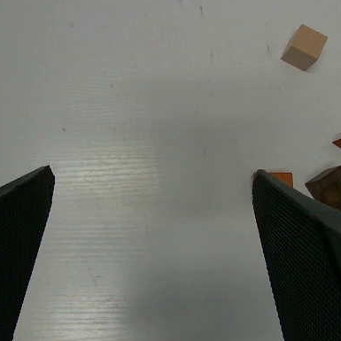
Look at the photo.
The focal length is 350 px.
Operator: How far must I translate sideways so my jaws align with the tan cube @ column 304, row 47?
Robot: Right by 14.5 cm
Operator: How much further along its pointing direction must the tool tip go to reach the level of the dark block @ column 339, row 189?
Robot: Around 9.2 cm
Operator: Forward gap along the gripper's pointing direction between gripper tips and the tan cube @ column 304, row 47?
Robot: Around 21.1 cm
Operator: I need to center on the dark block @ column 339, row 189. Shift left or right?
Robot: Right
